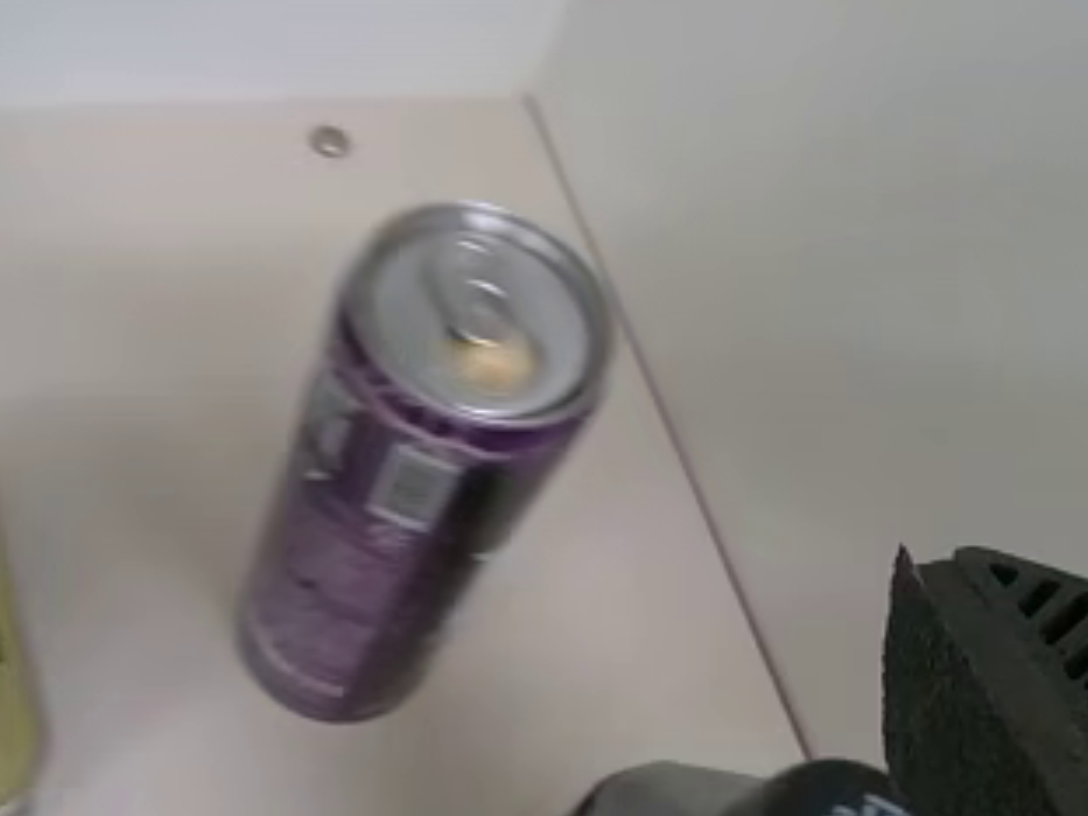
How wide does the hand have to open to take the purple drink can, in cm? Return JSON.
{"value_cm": 5.2}
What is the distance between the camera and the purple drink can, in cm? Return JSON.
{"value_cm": 26.9}
